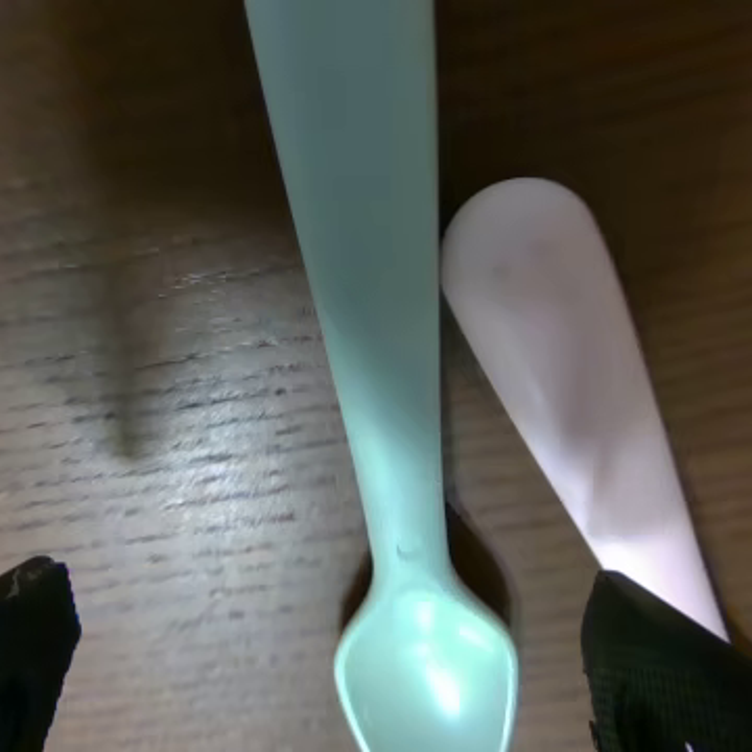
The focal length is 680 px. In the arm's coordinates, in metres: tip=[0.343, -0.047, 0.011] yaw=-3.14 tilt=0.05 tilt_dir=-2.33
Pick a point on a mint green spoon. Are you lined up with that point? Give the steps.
Mint green spoon: pixel (425, 656)
Going straight down, the gripper lands at: (314, 520)
Offset right in the image ~ 0.020 m
Offset up in the image ~ -0.026 m
Image right, in the arm's axes = (cos(yaw), sin(yaw)) = (cos(-3.14), sin(-3.14)) = (-1.000, -0.002)
Image up, in the arm's axes = (-sin(yaw), cos(yaw)) = (0.002, -1.000)
Move = offset right * image right + offset up * image up = 0.020 * (-1.000, -0.002) + (-0.026) * (0.002, -1.000) = (-0.020, 0.026) m
Goal = tip + move = (0.343, -0.047) + (-0.020, 0.026) = (0.323, -0.021) m
Length of the move = sqrt((-0.020)**2 + 0.026**2) = 0.033 m
Lined up (within 0.02 m)? 0.033 >= 0.02, so no
